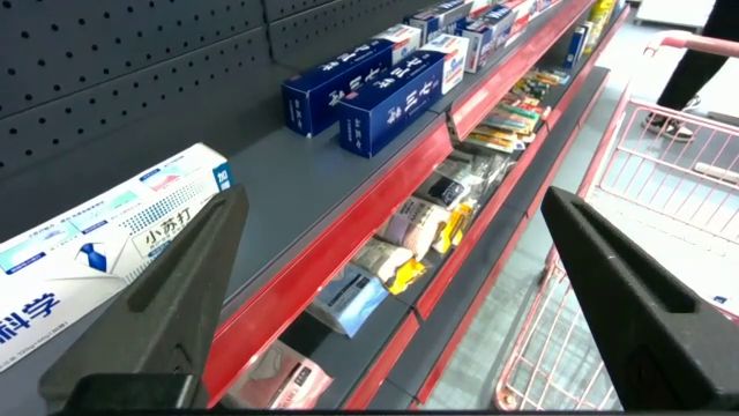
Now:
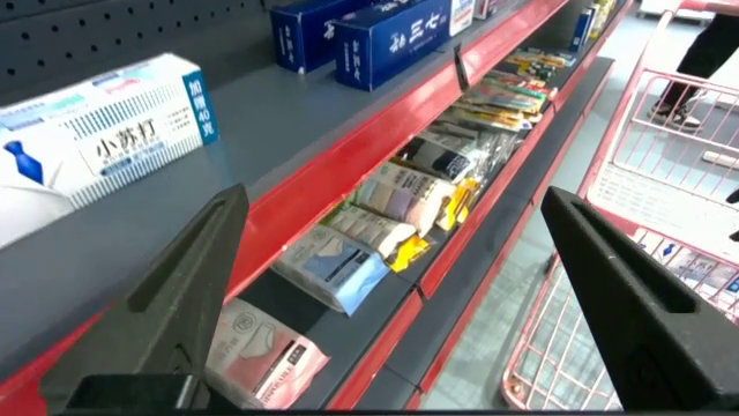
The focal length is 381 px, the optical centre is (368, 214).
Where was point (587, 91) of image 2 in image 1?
[582, 102]
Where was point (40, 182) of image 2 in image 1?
[104, 270]
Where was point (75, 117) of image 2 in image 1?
[131, 216]
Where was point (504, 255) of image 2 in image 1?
[499, 267]
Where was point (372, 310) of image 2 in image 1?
[372, 331]
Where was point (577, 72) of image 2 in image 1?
[571, 89]
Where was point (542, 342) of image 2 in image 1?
[534, 353]
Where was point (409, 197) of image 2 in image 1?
[406, 222]
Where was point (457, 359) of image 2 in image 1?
[454, 369]
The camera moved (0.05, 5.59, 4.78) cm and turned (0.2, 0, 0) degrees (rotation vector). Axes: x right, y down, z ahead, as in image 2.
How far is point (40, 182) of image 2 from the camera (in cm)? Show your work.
In image 1: (104, 270)
Lens distortion: small
Corrected for the turn = (104, 270) rotated by (-0.2, 0, 0) degrees = (104, 271)
Parallax in y = 271 - 182 = 89 px
Pixels from centre = 271 - 214 = 57 px
Depth = (focal length * move down - pixels from centre * move ahead) / parallax = (381 * 5.59 - 57 * 4.78) / 89 = (2129.79 - 272.46) / 89 = 1857.33 / 89 = 20.9 cm
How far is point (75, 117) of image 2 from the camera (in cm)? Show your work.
In image 1: (131, 216)
Lens distortion: small
Corrected for the turn = (131, 216) rotated by (-0.2, 0, 0) degrees = (131, 217)
Parallax in y = 217 - 117 = 100 px
Pixels from centre = 217 - 214 = 3 px
Depth = (focal length * move down - pixels from centre * move ahead) / parallax = (381 * 5.59 - 3 * 4.78) / 100 = (2129.79 - 14.34) / 100 = 2115.45 / 100 = 21.2 cm
